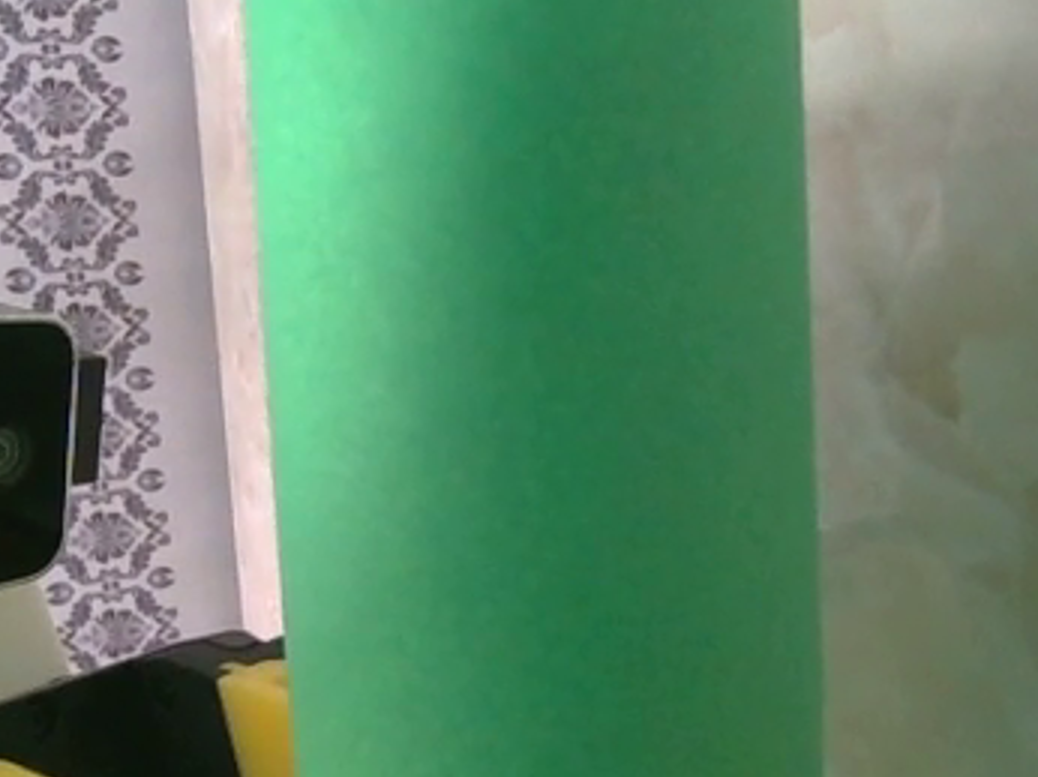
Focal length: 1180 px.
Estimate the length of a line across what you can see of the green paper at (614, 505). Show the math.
Actual span ≈ 3.2 cm
Opposite edges: (281, 519), (814, 498)
Span in the image = sqrt((814 - 281)^2 + (519 - 498)^2) = 533 px
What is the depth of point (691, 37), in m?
0.061
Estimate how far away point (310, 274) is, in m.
0.066
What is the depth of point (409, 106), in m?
0.061
